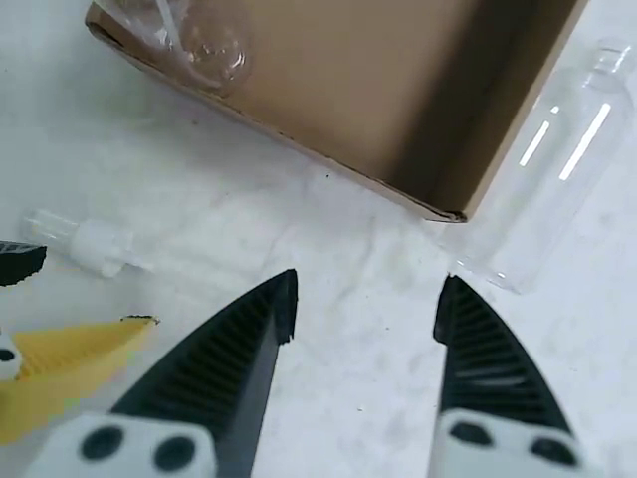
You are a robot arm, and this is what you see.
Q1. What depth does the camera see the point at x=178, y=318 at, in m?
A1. The depth is 0.22 m.

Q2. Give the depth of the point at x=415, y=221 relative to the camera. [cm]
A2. About 23 cm from the camera.

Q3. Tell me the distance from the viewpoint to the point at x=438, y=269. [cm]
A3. I'd say 23 cm.

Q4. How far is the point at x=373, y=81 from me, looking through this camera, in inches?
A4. Looks like 9 in.

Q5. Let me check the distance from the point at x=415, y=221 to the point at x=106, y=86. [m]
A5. 0.17 m

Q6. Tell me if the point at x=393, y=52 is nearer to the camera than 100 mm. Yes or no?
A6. No.

